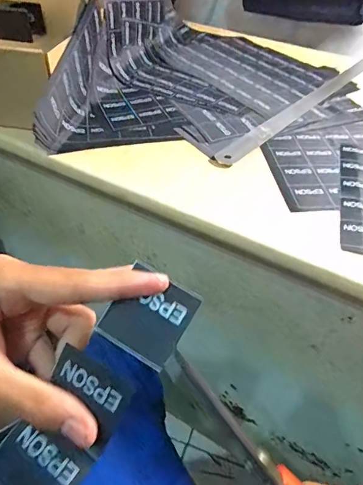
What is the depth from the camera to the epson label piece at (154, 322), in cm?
20.3
